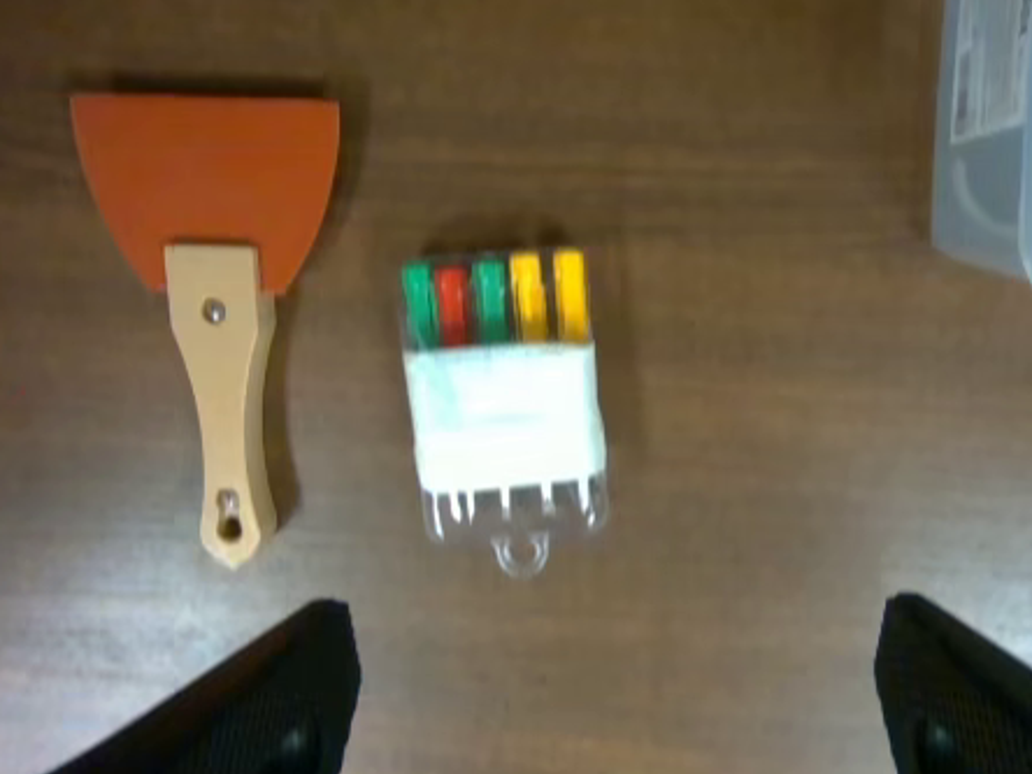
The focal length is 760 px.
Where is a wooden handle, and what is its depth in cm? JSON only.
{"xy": [219, 305], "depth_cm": 28.6}
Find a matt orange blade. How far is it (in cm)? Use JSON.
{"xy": [210, 168], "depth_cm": 27.4}
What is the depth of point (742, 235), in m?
0.291
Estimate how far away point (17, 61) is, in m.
0.281
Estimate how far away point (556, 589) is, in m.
0.321
